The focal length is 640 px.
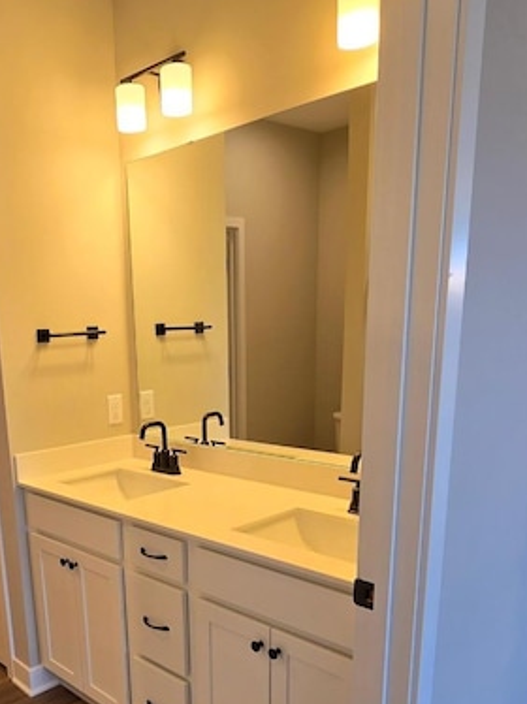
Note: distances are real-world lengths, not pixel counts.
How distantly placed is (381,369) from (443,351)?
11cm

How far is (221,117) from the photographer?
2.45m

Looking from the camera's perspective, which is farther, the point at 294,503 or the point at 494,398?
the point at 294,503

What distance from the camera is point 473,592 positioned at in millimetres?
1390

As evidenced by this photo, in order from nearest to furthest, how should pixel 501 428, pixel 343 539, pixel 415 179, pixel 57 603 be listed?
pixel 415 179
pixel 501 428
pixel 343 539
pixel 57 603

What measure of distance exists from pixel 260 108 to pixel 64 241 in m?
0.85

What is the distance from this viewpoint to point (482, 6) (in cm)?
125

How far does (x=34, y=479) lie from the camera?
236 centimetres

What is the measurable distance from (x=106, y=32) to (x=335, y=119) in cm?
113

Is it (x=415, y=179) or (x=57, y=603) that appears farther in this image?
(x=57, y=603)

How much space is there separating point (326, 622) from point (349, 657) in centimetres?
9

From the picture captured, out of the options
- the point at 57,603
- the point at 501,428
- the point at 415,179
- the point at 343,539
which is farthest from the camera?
the point at 57,603

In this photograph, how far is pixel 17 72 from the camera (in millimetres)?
2432

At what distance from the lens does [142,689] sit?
1.94 metres

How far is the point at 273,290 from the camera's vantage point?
7.96ft

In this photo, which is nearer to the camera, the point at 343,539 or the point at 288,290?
the point at 343,539

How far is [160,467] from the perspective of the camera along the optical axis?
246cm

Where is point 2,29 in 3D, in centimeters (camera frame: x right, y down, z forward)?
(-91, -106, 239)

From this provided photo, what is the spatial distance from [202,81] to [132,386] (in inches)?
45.6

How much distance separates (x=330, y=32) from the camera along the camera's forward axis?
2.16 metres

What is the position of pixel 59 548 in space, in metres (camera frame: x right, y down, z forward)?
(-0.76, 0.73, 2.20)

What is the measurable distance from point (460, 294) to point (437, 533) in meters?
0.43

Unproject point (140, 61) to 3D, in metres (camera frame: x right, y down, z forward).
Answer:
(-0.49, -1.04, 2.69)
